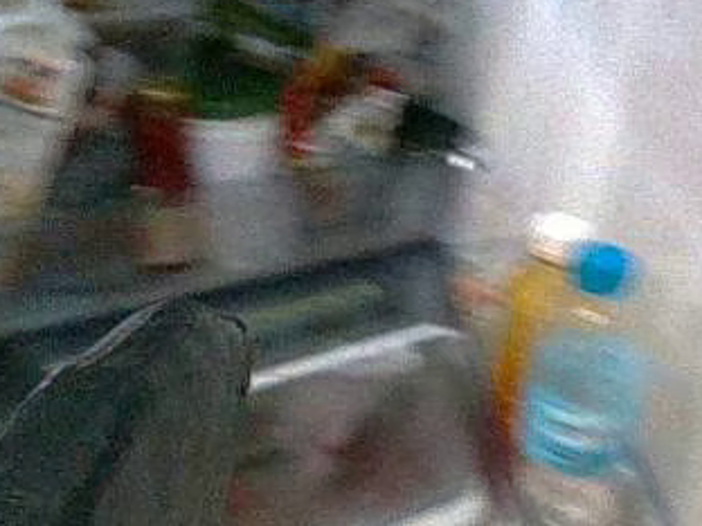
Q1. I'd like to know the distance between the orange bottle at <532, 304> and the spot at pixel <588, 522>.
A1. 12.2 centimeters.

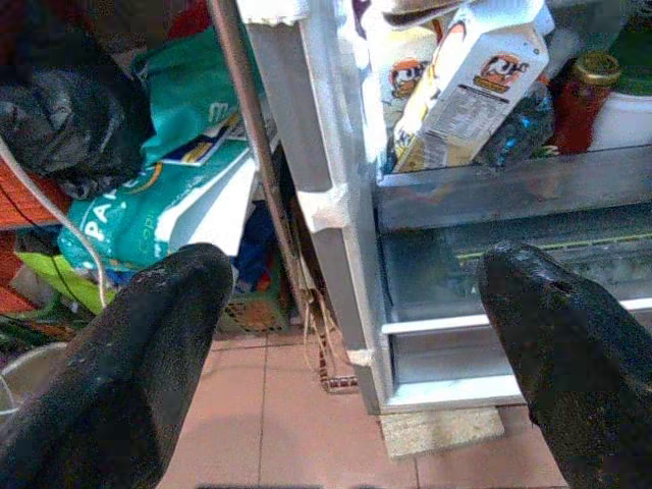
Q2. I'd like to know the distance between the spot at pixel <272, 84> and the carton at <468, 82>.
A2. 21.7 centimeters.

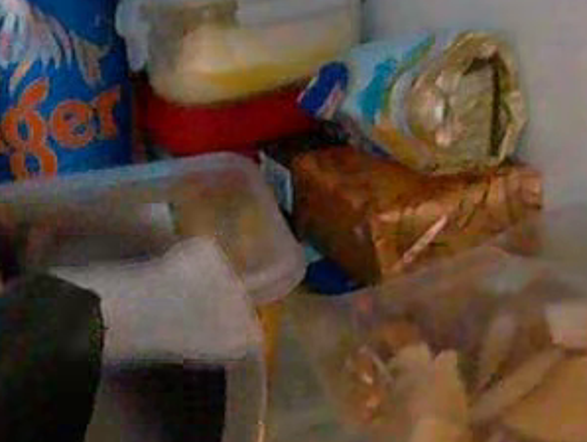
Q3. I'd like to know the distance between the blue Tiger can at <34, 30> and the spot at pixel <99, 32>.
A3. 2.4 centimeters.

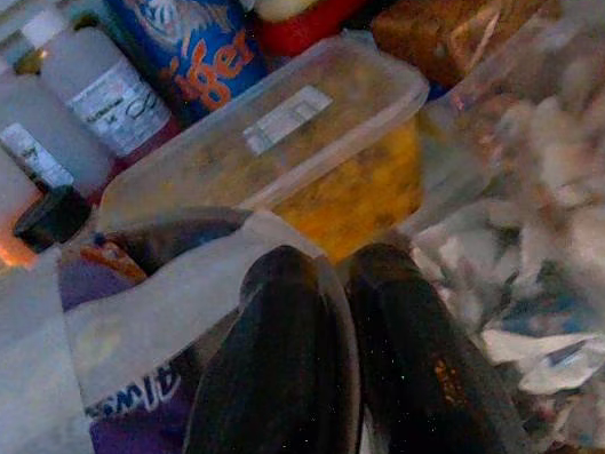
Q4. I'd like to know the distance between the blue can at <191, 32> and the spot at pixel <535, 376>.
A4. 25.3 centimeters.

